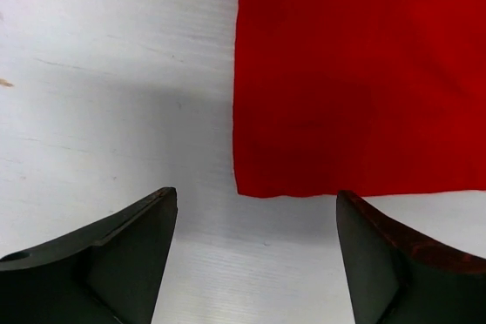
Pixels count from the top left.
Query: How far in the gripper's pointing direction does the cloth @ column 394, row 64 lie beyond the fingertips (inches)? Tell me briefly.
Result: 1.1 in forward.
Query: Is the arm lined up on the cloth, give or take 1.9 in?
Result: no
